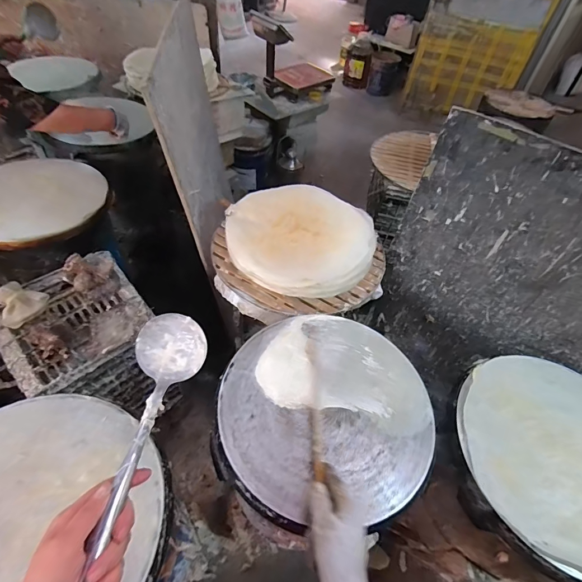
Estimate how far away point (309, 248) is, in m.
0.93
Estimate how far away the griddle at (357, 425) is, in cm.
64.1
